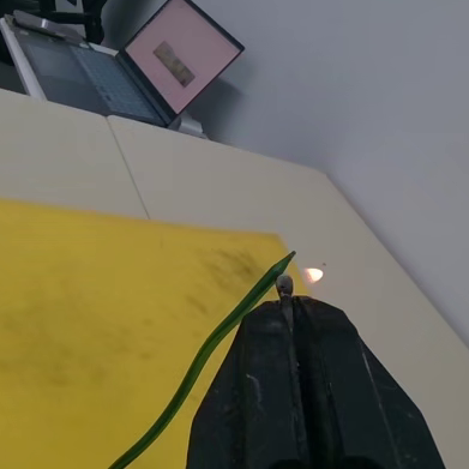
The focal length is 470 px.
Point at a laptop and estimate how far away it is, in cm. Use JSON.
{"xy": [181, 50], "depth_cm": 98.2}
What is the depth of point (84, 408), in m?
0.259
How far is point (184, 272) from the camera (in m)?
0.392
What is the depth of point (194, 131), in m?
0.960
